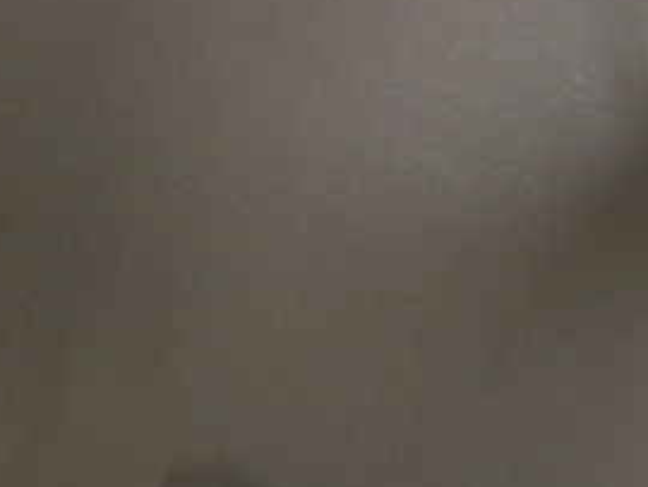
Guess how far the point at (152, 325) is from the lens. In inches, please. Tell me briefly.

Somewhere near 10.0 inches.

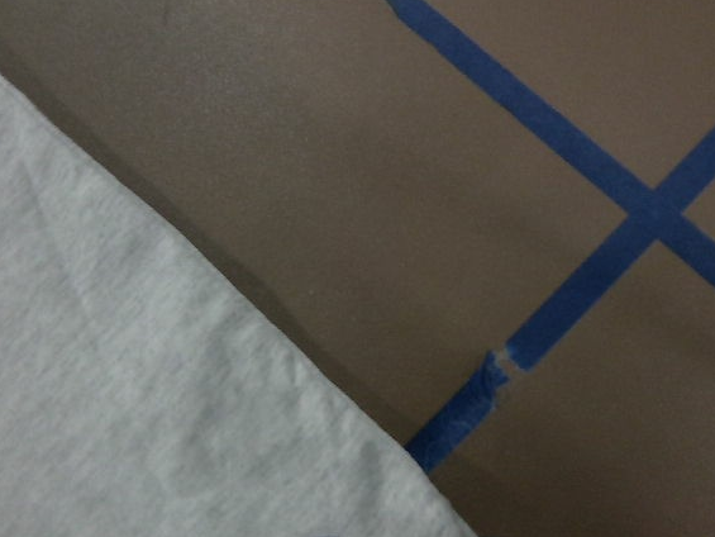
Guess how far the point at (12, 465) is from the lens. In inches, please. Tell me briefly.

Somewhere near 7.0 inches.

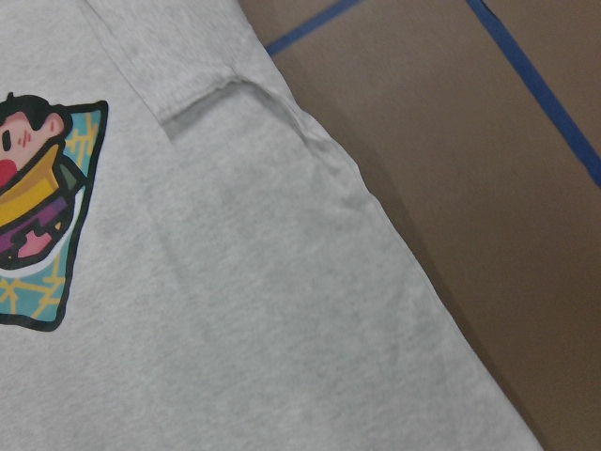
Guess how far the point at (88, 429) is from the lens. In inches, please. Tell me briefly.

Somewhere near 12.0 inches.

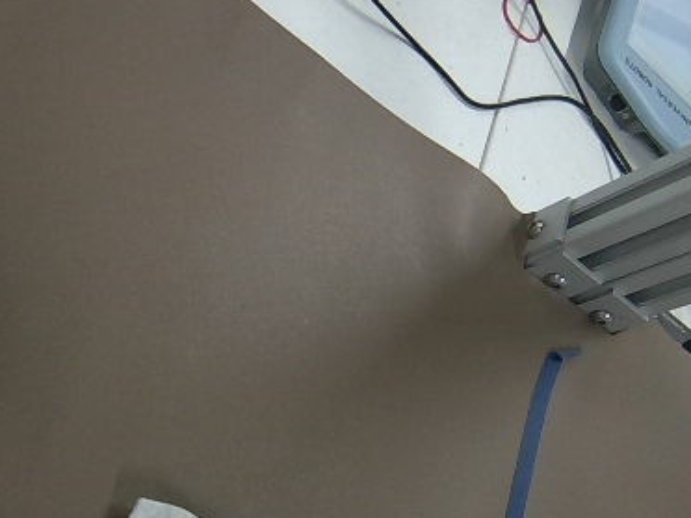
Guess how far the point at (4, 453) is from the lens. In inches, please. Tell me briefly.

Somewhere near 9.8 inches.

